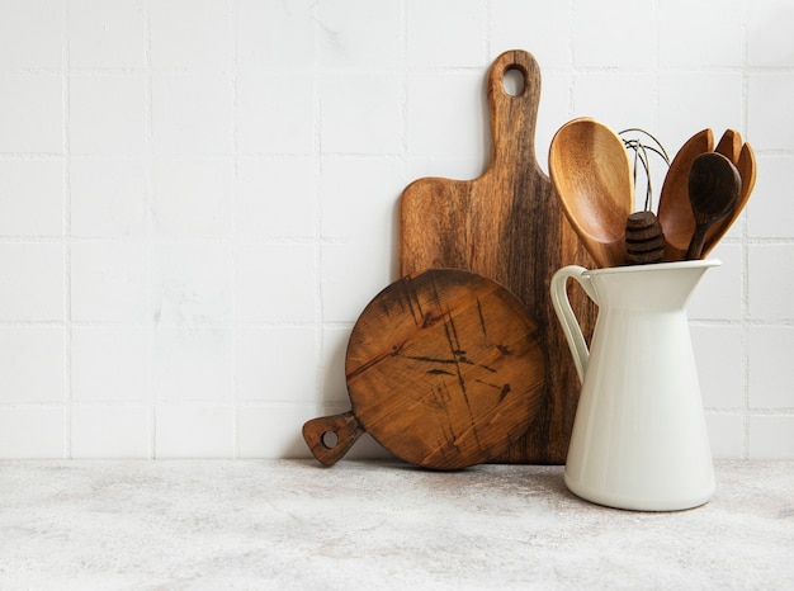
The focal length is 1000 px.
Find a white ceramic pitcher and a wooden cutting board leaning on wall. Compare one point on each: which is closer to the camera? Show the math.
White ceramic pitcher: at (637, 389), depth ≈ 108.8 cm
Wooden cutting board leaning on wall: at (506, 244), depth ≈ 128.0 cm
Comparison: 108.8 < 128.0
Answer: white ceramic pitcher
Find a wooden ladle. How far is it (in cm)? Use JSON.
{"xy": [594, 187], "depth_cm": 116.2}
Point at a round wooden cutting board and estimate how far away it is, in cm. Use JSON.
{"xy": [438, 373], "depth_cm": 124.7}
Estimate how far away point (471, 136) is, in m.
1.300
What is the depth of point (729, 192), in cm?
103.3
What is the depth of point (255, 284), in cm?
130.9
